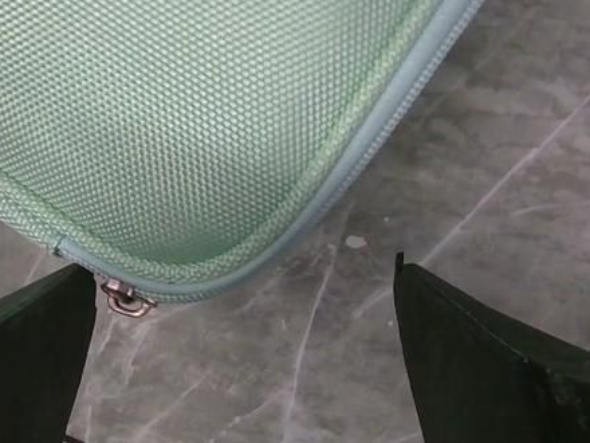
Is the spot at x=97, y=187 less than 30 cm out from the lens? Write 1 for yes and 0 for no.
1
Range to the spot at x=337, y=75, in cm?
11.0
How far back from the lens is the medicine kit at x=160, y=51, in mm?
109
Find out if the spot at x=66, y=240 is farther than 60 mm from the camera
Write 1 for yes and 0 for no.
1
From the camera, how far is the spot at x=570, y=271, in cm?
22.3
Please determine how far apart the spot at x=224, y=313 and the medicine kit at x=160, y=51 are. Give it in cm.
13.9
